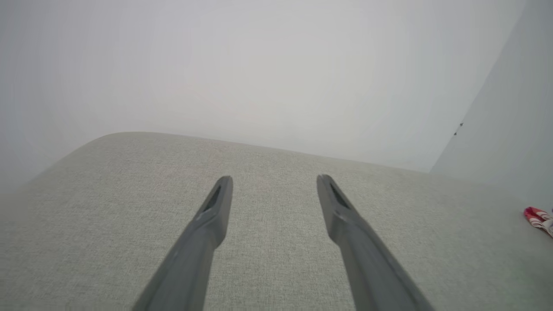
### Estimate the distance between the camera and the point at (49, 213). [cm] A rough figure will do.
25

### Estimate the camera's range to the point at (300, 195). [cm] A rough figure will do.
34

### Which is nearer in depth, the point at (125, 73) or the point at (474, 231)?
point at (474, 231)

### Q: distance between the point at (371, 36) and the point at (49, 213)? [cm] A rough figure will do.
74

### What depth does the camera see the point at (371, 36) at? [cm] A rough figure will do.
57

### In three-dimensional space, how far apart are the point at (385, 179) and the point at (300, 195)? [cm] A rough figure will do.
22

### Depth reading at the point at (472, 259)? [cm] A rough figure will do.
29

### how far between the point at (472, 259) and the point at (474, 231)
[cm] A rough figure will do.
8

